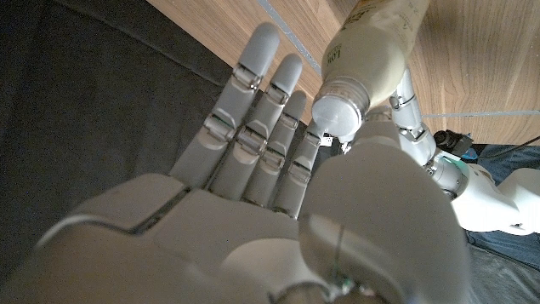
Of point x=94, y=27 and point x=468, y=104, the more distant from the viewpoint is point x=468, y=104.
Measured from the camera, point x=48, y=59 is 37.7cm away.
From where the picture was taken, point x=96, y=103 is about 41.9cm away.
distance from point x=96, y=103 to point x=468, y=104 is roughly 89.2cm
